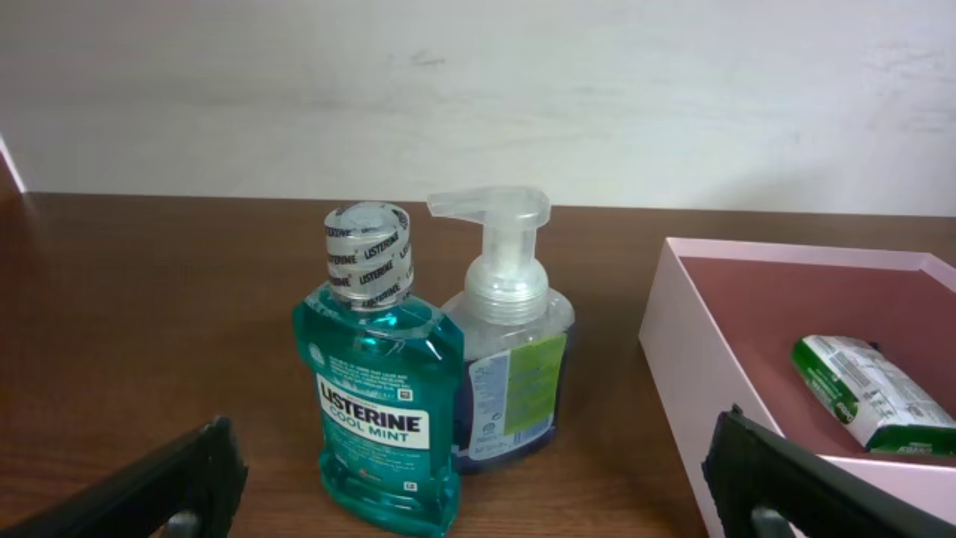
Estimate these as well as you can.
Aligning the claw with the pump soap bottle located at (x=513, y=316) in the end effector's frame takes 0.017 metres to the right and 0.049 metres down.
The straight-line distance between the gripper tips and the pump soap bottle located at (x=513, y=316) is 0.137 metres.
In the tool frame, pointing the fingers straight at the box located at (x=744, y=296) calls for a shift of 0.202 metres to the right and 0.108 metres down.
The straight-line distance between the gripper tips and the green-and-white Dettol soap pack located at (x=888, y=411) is 0.325 metres.
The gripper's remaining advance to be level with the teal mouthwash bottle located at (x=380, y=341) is 0.084 metres.
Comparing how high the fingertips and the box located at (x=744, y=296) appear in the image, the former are lower.
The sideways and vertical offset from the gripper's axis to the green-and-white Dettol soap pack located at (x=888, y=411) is 0.251 metres to the right and 0.135 metres down.
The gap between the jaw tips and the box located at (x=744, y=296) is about 0.340 metres.
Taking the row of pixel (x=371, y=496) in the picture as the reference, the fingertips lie above it.
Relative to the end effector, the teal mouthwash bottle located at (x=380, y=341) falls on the left.
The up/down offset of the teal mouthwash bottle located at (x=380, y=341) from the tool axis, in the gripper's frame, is 0.034 metres down.
